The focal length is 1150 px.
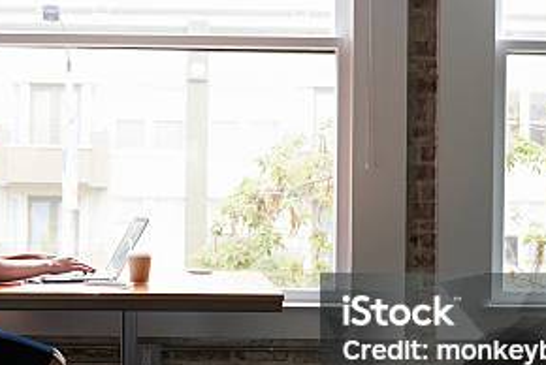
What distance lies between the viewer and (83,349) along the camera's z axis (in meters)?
4.75

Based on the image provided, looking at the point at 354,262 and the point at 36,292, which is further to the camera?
the point at 354,262

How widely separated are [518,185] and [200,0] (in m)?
1.56

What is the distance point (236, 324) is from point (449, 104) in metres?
1.26

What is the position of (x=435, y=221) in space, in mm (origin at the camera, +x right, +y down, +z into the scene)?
(675, 161, 4834)

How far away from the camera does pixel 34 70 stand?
4855 millimetres

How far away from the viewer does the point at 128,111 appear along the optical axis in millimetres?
4879

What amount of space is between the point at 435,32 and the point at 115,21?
1348 millimetres

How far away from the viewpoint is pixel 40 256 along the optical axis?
14.4 feet

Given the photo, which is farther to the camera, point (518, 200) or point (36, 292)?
point (518, 200)

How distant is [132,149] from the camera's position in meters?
4.89

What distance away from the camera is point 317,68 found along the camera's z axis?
4929 mm

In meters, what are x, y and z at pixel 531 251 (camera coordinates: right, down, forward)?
(1.09, 0.29, 4.94)

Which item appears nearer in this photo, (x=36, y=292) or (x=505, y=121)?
(x=36, y=292)

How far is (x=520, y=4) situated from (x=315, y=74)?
92cm

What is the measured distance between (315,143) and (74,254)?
1129 mm

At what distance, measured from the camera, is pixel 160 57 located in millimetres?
4885

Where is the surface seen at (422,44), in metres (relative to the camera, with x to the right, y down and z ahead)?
(0.62, -0.58, 4.88)

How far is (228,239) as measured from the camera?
4904 mm

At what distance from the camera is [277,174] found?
4.93m

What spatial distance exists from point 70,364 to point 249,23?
5.31ft
